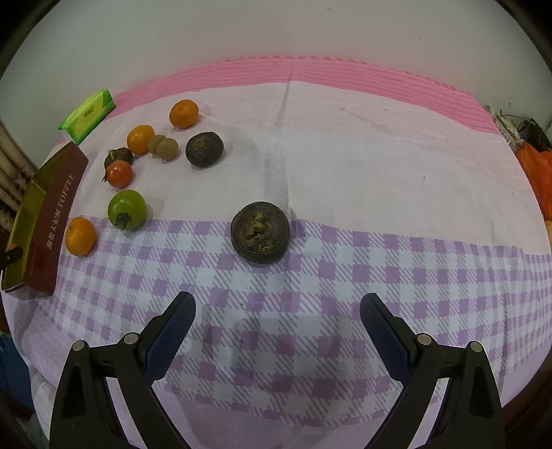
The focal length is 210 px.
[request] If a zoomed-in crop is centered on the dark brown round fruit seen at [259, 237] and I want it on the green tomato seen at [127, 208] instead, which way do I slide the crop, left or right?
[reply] left
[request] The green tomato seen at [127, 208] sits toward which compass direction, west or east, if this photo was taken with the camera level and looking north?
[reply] west
